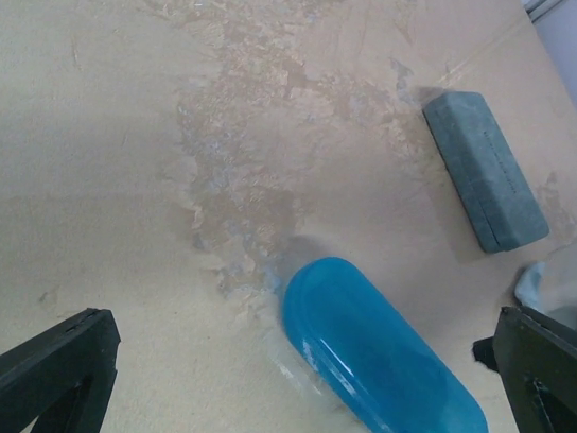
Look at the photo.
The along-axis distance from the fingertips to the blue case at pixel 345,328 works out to 4.3 inches.
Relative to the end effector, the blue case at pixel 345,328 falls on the right.
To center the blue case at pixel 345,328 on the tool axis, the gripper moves 0.9 inches right and 4.2 inches down.
